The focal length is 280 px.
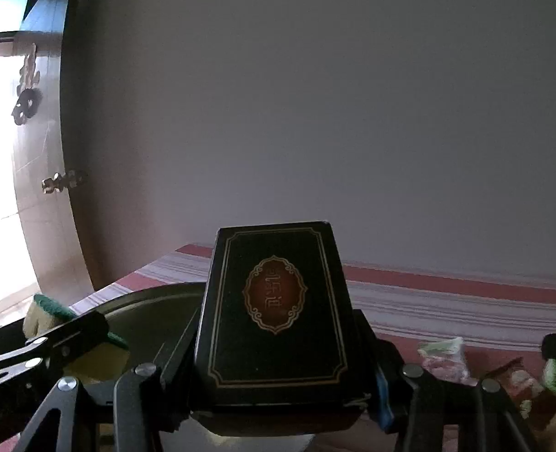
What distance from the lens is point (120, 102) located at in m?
0.630

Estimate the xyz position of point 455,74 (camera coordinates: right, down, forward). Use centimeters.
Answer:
(25.2, -22.1, 30.5)

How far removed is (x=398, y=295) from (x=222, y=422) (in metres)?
0.335

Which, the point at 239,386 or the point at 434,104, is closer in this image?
the point at 239,386

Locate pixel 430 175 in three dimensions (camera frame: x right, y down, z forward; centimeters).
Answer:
(22.3, -7.6, 37.2)

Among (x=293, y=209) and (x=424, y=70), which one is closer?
(x=424, y=70)

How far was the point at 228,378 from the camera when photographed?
0.071 metres

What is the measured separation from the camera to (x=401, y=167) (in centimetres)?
38.9

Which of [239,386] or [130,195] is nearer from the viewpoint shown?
[239,386]

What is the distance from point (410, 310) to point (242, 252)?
0.932 feet

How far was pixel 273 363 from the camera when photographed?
0.245ft

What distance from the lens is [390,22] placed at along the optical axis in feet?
1.051

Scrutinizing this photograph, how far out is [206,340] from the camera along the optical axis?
81mm

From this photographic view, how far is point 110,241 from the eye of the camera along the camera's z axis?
0.809 metres

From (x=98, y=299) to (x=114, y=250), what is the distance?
487mm

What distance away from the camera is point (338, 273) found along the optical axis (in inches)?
3.97

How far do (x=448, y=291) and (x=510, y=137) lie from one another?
0.245m
